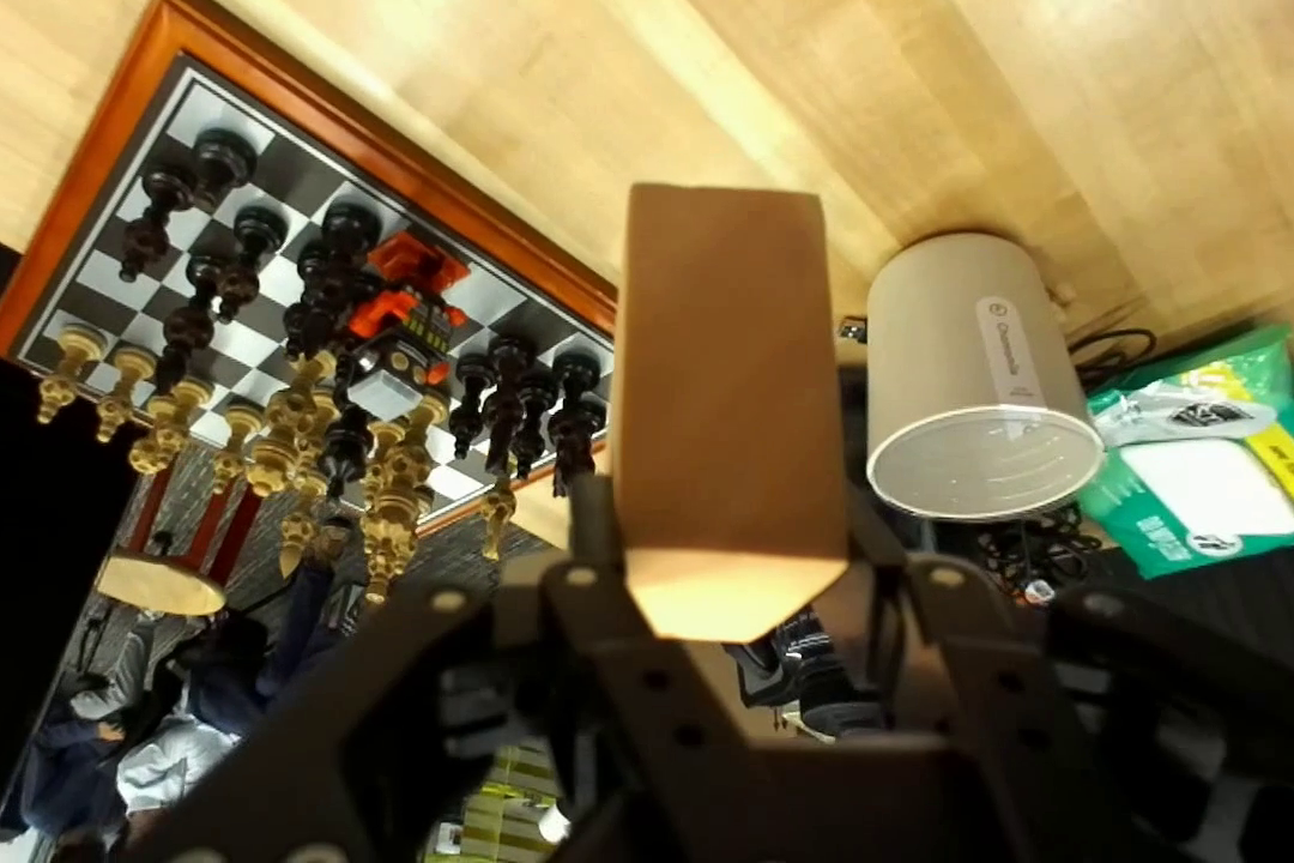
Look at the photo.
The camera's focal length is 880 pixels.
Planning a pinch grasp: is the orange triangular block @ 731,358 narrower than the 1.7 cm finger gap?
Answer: No
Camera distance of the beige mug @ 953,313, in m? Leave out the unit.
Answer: 0.421
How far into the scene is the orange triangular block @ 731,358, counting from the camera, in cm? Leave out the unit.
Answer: 15.6
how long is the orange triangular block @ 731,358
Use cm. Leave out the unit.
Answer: 8.7
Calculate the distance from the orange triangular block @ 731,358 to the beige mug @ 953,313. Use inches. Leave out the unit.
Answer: 12.3
